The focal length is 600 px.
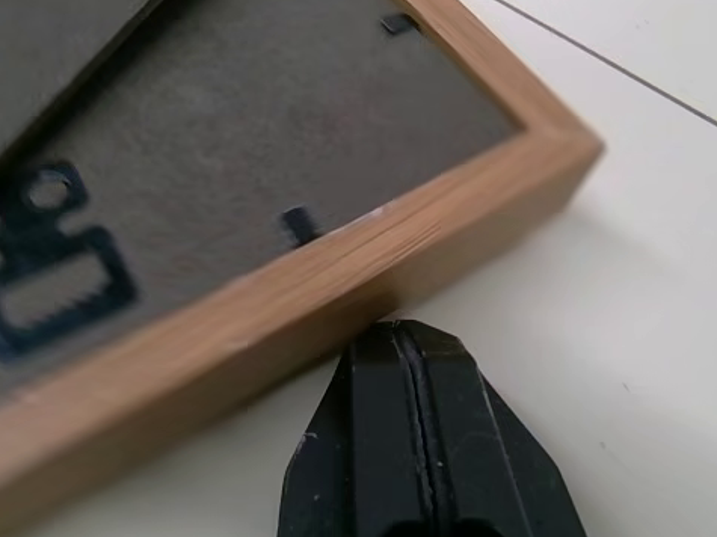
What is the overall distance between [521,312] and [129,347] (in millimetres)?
66

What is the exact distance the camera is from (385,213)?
0.281 feet

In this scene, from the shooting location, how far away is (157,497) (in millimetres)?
88

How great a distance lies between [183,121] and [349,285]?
1.78 inches

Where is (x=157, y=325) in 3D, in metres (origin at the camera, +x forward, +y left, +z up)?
(0.079, 0.027, -0.008)

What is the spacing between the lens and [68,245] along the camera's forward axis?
0.088 meters

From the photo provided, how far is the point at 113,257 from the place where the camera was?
8.7 cm

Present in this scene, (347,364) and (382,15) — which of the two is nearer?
(347,364)

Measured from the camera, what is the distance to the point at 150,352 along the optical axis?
0.244 feet

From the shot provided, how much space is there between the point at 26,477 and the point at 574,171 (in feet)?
0.290

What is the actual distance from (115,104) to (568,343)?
89mm

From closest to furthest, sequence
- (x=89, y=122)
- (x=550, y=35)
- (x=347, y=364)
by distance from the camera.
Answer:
1. (x=347, y=364)
2. (x=89, y=122)
3. (x=550, y=35)

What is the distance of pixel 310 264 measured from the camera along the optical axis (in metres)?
0.081

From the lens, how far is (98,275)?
86mm

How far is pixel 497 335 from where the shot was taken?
0.341 feet

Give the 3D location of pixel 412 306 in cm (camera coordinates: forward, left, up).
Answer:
(9.6, -0.9, -0.6)

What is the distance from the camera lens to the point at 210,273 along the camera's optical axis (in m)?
0.085

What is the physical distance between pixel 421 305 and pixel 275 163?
0.111ft

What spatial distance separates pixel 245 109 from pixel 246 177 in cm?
1.5

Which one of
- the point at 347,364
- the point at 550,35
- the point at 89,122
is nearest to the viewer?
the point at 347,364

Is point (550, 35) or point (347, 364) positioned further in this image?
point (550, 35)

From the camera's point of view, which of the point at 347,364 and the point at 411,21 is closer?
the point at 347,364

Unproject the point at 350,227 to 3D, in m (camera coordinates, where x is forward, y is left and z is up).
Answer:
(0.084, 0.001, 0.006)
